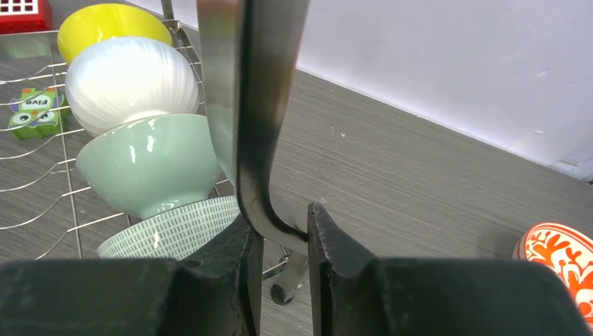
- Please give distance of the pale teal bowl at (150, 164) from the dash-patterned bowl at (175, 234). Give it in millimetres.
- 56 mm.
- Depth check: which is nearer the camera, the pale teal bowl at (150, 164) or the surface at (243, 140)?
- The surface at (243, 140).
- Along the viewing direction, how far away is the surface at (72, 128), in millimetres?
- 368 mm.
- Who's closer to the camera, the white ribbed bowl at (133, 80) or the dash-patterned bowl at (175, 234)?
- The dash-patterned bowl.
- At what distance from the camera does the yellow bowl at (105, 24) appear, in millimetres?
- 269 mm.
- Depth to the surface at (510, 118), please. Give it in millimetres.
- 474 mm.
